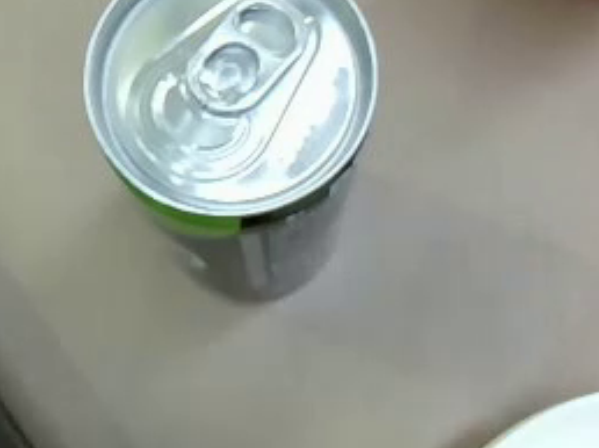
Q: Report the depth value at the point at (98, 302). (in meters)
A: Estimated at 0.231m.
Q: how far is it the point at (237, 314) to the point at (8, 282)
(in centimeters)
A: My estimate is 6.6cm.
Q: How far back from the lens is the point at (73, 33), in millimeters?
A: About 246mm from the camera.
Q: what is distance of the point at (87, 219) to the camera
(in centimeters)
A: About 23.5cm.
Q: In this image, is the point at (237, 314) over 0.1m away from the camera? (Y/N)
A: Y
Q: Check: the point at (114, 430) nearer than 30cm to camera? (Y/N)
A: Y
